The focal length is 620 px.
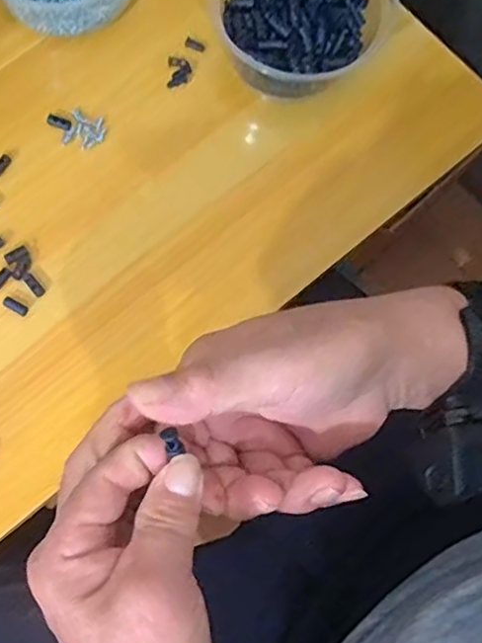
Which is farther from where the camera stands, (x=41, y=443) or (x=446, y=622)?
(x=41, y=443)

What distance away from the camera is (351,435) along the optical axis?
0.979 feet

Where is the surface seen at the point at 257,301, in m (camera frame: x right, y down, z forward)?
(0.009, -0.011, 0.469)

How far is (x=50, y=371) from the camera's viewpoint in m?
0.440

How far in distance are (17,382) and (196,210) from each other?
191 millimetres

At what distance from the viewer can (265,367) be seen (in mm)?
242

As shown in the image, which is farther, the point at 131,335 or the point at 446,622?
the point at 131,335

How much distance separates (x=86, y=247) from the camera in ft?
1.541

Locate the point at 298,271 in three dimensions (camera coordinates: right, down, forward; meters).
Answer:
(0.039, -0.034, 0.479)

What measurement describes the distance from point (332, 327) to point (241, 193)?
0.877 ft

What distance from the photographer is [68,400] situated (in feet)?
1.430

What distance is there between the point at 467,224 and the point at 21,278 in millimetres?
833

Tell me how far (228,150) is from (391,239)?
0.628 meters

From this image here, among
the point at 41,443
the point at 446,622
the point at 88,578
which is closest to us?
the point at 88,578

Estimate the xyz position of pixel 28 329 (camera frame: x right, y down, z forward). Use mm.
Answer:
(-158, 7, 444)

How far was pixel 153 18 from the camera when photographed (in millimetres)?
528

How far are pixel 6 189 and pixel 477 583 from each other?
40.9 cm

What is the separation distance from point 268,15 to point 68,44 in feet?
0.528

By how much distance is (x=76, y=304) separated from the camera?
45.4cm

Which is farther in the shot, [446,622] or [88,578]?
[446,622]

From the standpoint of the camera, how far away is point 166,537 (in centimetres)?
23.3

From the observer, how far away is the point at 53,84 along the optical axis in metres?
0.510

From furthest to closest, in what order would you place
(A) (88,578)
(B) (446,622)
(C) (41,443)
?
(C) (41,443) → (B) (446,622) → (A) (88,578)
